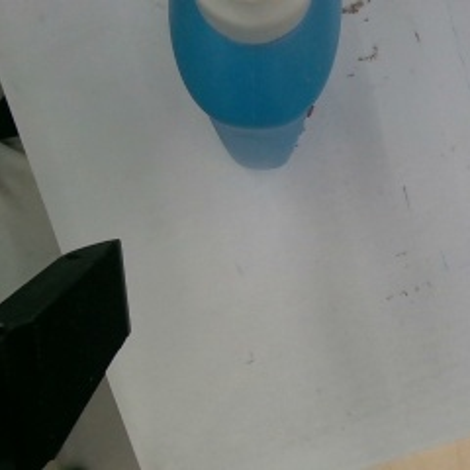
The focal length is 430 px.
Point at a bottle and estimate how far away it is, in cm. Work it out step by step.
Position in the image: (255, 67)
Endpoints: (185, 84), (326, 84)
Apparent size = 326 - 185 = 141 px
Real size ≈ 4.3 cm
Depth = focal length × real size / apparent size = 430 × 4.3 / 141 = 13.1 cm
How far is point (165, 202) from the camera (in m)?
0.289
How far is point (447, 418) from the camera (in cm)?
30.1
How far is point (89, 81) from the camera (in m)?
0.283
